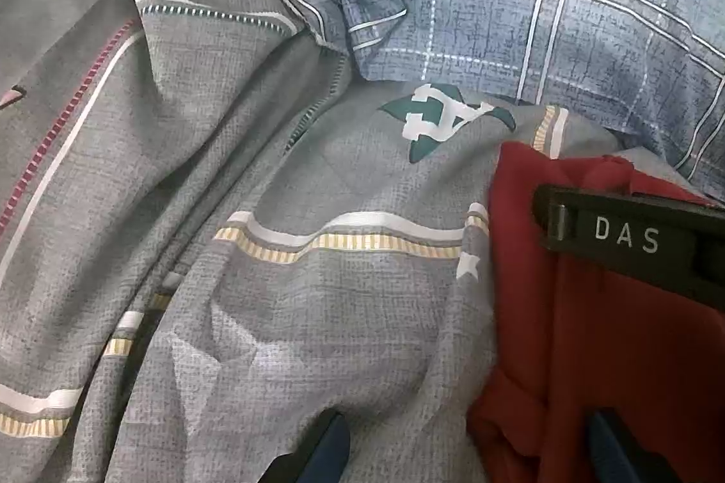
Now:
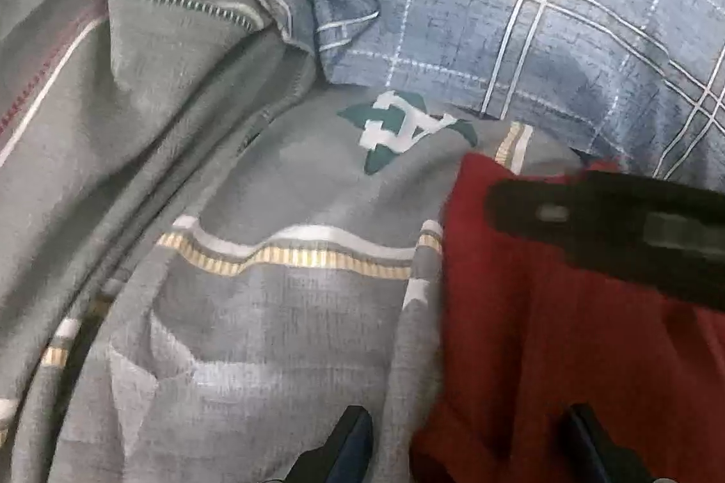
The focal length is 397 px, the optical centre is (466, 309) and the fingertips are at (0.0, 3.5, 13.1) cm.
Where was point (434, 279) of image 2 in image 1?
[484, 257]
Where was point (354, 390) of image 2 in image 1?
[412, 363]
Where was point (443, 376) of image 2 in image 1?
[496, 346]
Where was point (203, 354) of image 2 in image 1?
[264, 336]
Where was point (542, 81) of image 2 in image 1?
[572, 65]
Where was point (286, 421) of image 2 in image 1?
[346, 394]
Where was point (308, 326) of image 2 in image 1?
[365, 305]
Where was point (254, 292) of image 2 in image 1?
[312, 276]
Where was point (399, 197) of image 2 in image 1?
[445, 182]
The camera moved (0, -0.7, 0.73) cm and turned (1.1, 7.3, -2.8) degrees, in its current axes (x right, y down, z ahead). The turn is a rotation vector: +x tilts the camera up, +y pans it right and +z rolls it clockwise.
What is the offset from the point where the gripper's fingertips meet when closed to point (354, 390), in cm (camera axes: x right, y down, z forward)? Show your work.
Match in image 1: (412, 363)
Lens distortion: too large to triangulate
Depth by eye ≈ 12.4 cm
Right of the camera ≈ -3.6 cm
Down from the camera ≈ 2.7 cm
From the fingertips = (right, down, depth) - fingertips = (-3.6, 2.7, 12.4) - (0.0, 3.5, 13.1) = (-3.6, -0.8, -0.7) cm
Would the fingertips close on that exact spot? maybe
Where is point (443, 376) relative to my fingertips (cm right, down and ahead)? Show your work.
Match in image 1: (496, 346)
Lens distortion: small
Without the rotation = (496, 346) rotated by (-1.1, -7.3, 2.8) degrees = (443, 354)
Parallax in y = 354 - 376 = -22 px
Pixels from centre = 354 - 309 = 45 px
Depth = (focal length × move down - pixels from centre × move ahead) / parallax = (397 × (-0.7) - 45 × 0.73) / (-22) = (-277.9 - 32.85) / (-22) = -310.75 / (-22) = 14.1 cm
Right of the camera = (x - centre x) × depth / focal length = (443 - 466) × 14.1 / 397 = -0.8 cm
Down from the camera = (y - centre y) × depth / focal length = (376 - 309) × 14.1 / 397 = 2.4 cm
From the fingertips = (right, down, depth) - fingertips = (-0.8, 2.4, 14.1) - (0.0, 3.5, 13.1) = (-0.8, -1.1, 1.0) cm
Would the fingertips close on that exact spot? maybe
